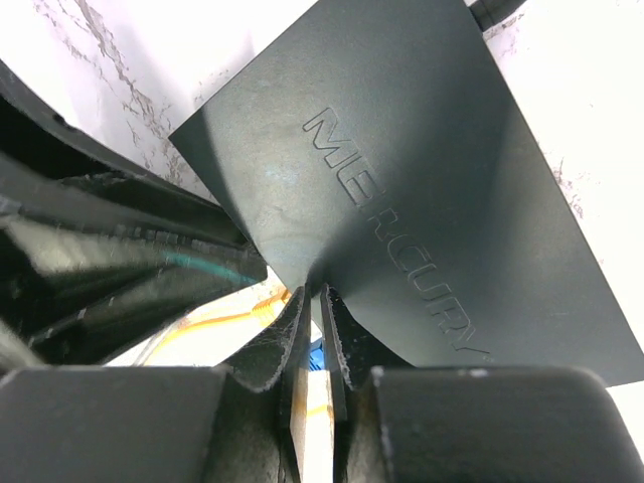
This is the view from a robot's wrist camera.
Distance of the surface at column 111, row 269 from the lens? 4.8 in
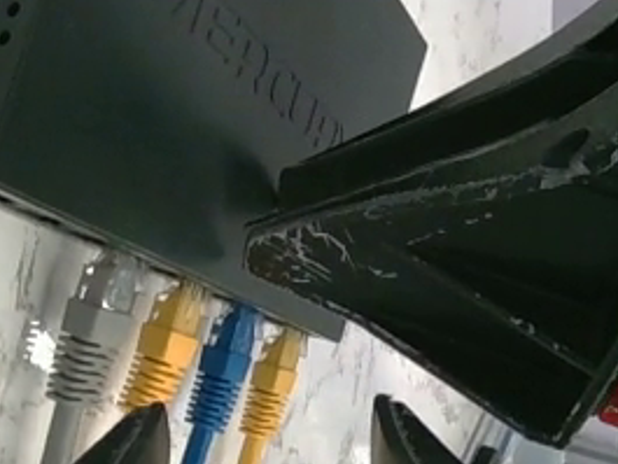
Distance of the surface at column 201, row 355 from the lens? 9.6 in
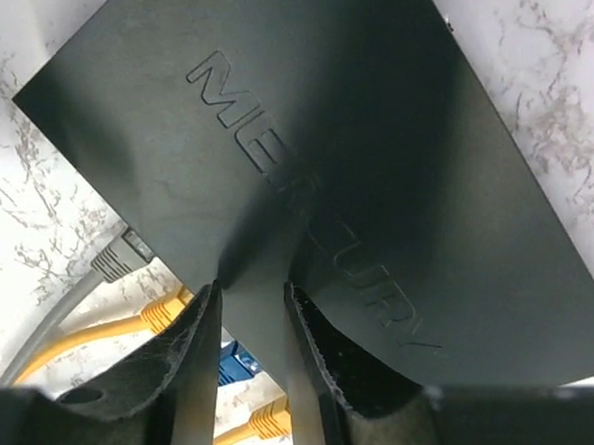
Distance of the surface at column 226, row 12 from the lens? 4.4 in
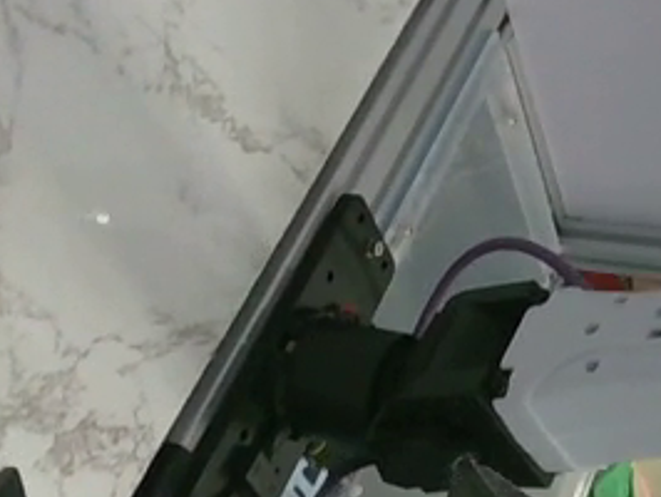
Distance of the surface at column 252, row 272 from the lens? 19.0 in
